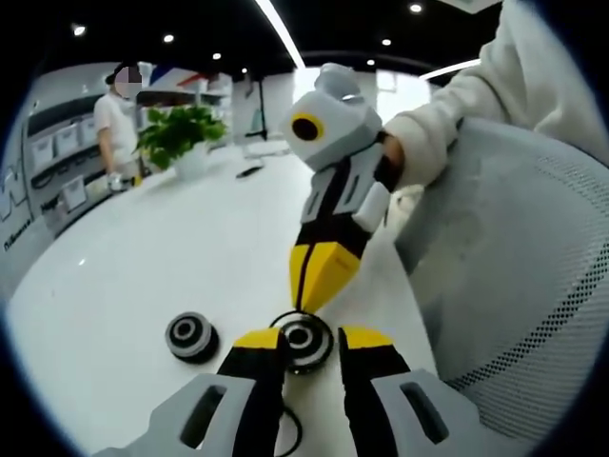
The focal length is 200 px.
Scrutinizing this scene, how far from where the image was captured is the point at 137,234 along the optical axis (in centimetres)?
29.5

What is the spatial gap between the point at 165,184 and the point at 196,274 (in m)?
0.665

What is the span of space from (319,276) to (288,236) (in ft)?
0.504

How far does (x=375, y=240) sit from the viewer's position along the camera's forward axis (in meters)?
0.254

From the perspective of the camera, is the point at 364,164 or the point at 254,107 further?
the point at 254,107

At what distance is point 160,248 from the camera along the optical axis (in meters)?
0.252

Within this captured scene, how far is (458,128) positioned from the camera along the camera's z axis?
7.10 inches

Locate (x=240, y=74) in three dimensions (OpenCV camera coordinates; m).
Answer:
(-1.705, -3.955, 3.668)

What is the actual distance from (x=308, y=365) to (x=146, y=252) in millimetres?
295

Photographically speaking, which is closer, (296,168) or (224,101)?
(296,168)

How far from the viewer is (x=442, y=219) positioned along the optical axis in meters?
0.195

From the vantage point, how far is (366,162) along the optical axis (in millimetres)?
141

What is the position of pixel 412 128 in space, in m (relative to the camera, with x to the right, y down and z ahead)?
(0.111, -0.113, 0.175)

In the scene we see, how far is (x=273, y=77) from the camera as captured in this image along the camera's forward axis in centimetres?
392.4

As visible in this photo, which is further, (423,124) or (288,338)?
(423,124)

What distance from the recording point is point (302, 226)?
0.552ft

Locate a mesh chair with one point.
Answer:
(514, 287)

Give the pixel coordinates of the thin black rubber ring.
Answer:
(278, 325)

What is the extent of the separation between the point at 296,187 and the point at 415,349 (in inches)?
15.63
